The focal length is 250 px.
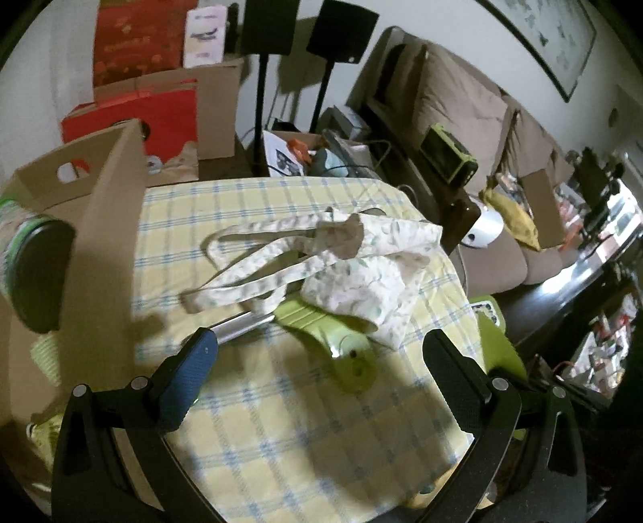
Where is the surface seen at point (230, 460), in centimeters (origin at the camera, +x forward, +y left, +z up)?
(12.9, 6.6, -14.8)

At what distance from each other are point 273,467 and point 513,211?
112.6 centimetres

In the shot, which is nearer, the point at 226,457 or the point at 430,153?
the point at 226,457

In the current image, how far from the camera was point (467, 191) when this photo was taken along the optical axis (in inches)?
34.05

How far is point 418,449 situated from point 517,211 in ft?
3.398

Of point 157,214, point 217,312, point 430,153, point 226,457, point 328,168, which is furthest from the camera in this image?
point 328,168

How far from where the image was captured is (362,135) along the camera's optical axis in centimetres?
78.2

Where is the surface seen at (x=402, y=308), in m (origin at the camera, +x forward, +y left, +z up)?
(0.240, -0.085, -0.050)

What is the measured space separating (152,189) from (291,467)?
334 millimetres

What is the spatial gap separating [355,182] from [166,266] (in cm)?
27.9

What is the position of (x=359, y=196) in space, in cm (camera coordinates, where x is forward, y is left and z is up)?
(33.9, -5.7, 8.8)

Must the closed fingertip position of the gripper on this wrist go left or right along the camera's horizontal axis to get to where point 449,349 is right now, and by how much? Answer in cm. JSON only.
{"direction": "right", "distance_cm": 5.3}

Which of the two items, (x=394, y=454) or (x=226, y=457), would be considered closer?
(x=226, y=457)

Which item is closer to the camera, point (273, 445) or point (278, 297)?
point (273, 445)

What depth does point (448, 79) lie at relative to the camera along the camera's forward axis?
0.606 m

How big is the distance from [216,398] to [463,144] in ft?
3.302

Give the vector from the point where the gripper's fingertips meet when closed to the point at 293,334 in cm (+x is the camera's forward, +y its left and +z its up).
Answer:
(7.5, 2.2, -3.0)

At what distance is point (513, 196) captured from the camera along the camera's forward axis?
80.2 centimetres

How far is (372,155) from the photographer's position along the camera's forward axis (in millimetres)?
734

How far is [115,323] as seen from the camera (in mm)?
133

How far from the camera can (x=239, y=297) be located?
17.5 cm

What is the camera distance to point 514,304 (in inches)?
48.16

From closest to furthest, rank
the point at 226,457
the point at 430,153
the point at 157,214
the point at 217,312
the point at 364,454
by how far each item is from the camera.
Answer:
the point at 226,457
the point at 364,454
the point at 217,312
the point at 157,214
the point at 430,153

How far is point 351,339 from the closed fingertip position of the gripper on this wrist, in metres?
0.073

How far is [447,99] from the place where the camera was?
0.643 meters

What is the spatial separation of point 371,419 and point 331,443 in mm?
40

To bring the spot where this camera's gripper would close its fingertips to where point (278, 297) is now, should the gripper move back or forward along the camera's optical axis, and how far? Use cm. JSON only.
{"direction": "forward", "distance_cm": 7.1}
